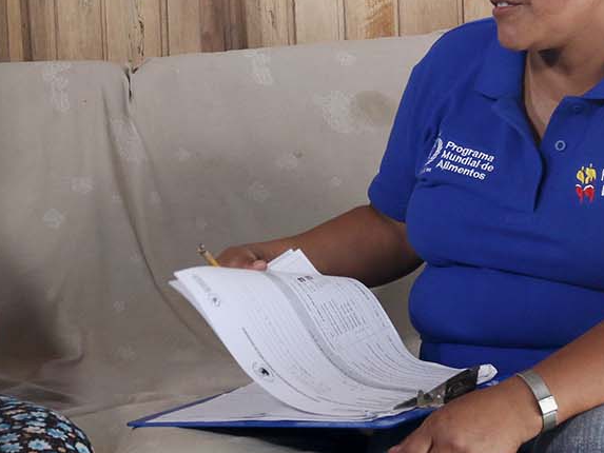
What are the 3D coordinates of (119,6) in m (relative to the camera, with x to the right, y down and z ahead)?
(-0.37, -0.45, 2.62)

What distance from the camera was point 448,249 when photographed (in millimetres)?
1542

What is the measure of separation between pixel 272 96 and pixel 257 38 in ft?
1.52

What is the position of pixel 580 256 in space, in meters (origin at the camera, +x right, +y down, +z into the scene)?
(0.29, 0.03, 1.44)

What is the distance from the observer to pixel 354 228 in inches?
67.6

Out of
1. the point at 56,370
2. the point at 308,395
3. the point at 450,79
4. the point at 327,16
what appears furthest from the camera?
the point at 327,16

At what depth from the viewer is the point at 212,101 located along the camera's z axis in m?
2.16

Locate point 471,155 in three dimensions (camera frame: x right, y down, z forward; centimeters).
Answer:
(19, -8, 154)

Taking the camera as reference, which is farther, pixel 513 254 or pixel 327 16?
pixel 327 16

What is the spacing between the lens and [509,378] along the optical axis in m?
1.28

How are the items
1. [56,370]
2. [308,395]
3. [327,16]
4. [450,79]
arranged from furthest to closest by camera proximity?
[327,16], [56,370], [450,79], [308,395]

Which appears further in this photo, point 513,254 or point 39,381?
point 39,381

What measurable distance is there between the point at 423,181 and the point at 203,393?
1.53 feet

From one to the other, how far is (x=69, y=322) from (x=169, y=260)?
0.19 meters

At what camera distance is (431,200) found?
1.57 metres

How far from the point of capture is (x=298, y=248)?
1652 millimetres

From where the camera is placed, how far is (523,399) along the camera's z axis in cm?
126

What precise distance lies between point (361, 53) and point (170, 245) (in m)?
0.46

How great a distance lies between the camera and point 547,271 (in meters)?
1.46

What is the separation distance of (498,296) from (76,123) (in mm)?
930

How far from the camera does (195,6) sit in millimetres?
2624

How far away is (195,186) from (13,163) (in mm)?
305

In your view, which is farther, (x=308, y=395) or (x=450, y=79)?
(x=450, y=79)
